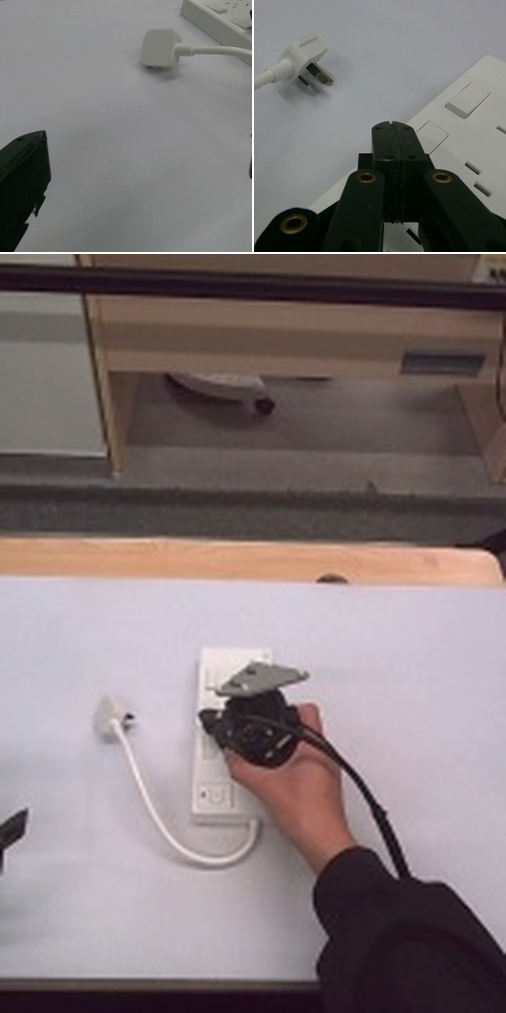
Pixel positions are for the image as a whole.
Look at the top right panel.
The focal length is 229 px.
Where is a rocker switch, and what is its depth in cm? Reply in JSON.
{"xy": [429, 137], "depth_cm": 12.1}
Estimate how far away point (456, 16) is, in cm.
23.8
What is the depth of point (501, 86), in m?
0.143
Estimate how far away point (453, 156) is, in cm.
11.6
